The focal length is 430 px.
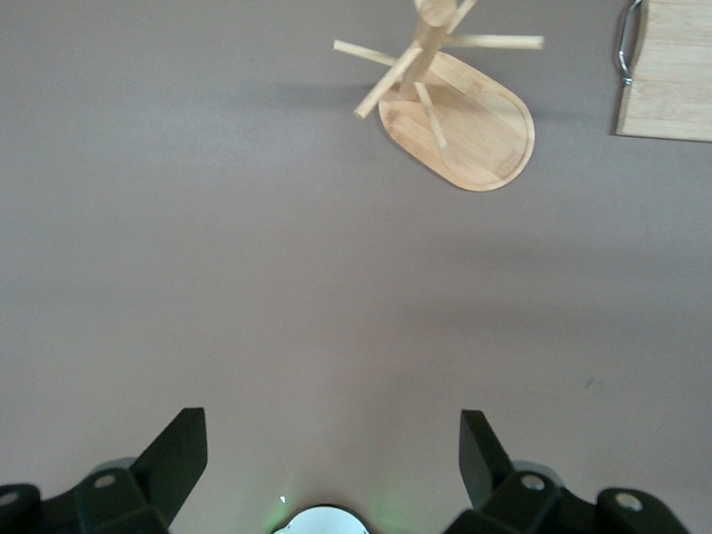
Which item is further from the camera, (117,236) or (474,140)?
(117,236)

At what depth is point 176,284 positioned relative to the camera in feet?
2.098

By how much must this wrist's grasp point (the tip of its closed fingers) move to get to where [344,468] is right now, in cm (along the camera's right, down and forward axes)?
(-1.4, 25.7, 53.0)

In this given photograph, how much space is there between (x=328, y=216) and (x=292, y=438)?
359 millimetres

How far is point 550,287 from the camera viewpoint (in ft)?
2.036

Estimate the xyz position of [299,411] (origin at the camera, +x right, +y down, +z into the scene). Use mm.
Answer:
(-94, 218, 675)

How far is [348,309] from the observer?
2.095 feet

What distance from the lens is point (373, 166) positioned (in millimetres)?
595

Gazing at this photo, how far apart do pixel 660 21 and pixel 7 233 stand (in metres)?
0.933

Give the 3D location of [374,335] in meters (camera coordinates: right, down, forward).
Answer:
(0.022, 0.095, 0.645)

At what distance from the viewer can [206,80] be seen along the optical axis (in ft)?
1.900

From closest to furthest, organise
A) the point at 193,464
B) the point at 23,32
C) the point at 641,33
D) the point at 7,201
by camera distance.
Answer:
the point at 193,464 → the point at 641,33 → the point at 23,32 → the point at 7,201

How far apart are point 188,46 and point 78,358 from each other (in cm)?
49.6

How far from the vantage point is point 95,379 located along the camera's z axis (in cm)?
67.7

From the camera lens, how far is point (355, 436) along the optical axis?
68.1 centimetres

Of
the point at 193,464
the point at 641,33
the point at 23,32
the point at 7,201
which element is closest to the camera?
the point at 193,464

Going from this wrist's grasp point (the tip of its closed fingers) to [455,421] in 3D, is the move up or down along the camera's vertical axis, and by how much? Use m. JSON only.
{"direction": "down", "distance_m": 0.170}

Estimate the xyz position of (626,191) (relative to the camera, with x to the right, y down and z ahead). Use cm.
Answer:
(36.8, -11.0, 58.9)

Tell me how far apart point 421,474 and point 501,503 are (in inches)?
25.92

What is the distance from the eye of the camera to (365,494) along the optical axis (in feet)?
2.307

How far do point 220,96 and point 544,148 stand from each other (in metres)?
0.445

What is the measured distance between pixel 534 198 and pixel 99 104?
2.018 feet

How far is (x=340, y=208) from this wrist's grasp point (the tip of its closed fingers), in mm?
469

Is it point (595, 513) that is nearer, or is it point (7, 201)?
point (595, 513)

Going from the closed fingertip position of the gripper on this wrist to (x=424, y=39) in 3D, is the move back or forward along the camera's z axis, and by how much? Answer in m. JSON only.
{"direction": "forward", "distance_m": 0.160}

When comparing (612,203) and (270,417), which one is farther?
(270,417)

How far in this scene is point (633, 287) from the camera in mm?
616
